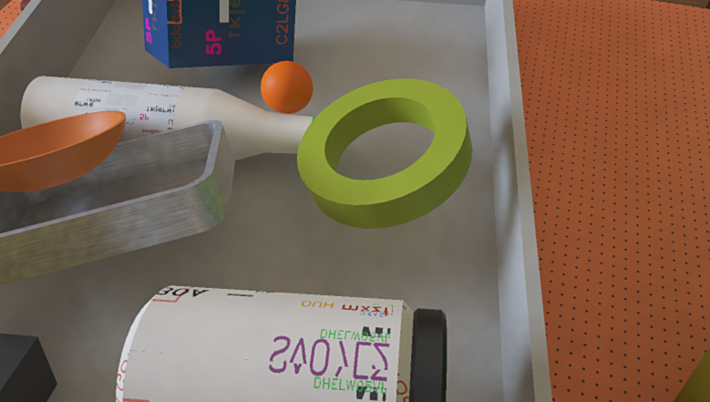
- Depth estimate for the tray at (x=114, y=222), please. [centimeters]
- 33.3 centimetres
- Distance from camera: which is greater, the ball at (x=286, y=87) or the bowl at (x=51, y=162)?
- The ball
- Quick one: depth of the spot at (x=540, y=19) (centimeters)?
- 61.0 centimetres
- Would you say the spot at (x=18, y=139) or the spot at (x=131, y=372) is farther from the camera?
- The spot at (x=18, y=139)
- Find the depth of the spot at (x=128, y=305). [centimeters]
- 40.4 centimetres
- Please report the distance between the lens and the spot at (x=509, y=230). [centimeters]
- 38.8 centimetres
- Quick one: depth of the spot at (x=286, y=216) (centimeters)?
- 45.0 centimetres
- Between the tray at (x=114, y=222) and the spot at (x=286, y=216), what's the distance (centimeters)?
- 14.3 centimetres
